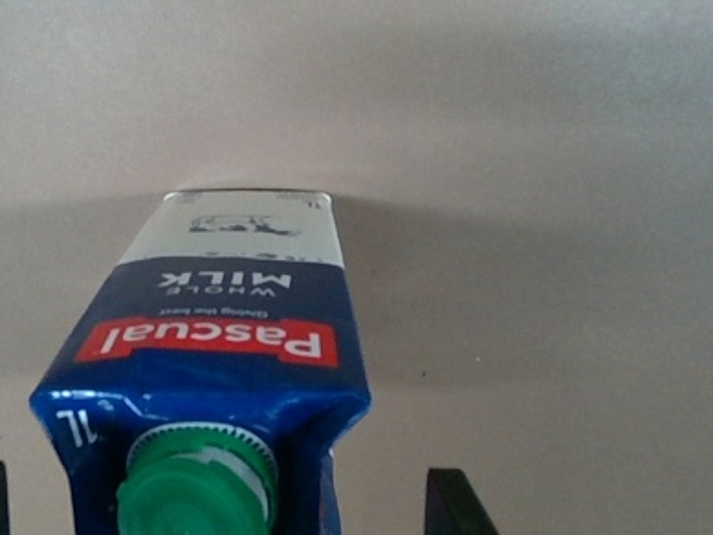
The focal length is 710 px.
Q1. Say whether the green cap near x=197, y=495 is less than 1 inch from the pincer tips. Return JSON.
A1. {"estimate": false}

